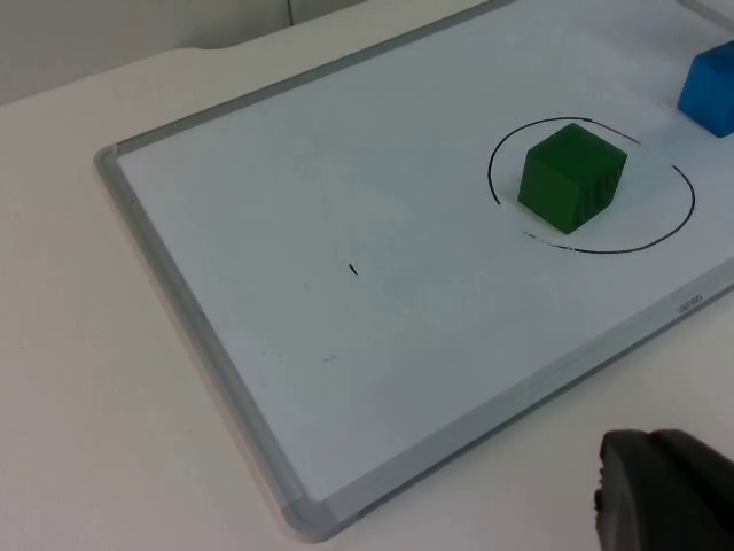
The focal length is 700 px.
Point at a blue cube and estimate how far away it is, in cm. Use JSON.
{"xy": [707, 98], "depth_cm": 56.8}
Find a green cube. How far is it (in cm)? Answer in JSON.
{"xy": [571, 172], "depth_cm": 48.3}
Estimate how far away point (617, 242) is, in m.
0.508
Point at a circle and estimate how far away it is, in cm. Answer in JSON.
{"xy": [654, 206], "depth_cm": 52.9}
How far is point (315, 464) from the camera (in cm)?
41.1
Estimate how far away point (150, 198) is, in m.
0.567
